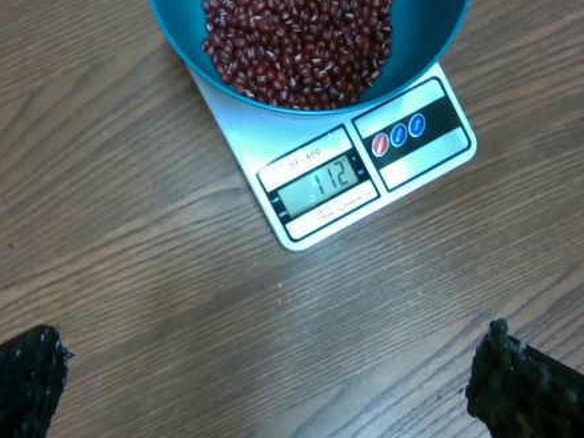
TCP move to the little red-brown beans seen at [295, 31] (L/R, U/D, F/B) (cm; use signs: + is right and up and forward) = +1, +5, +21
measured fingertip distance to the round buttons seen at [398, 135] (cm) = 23
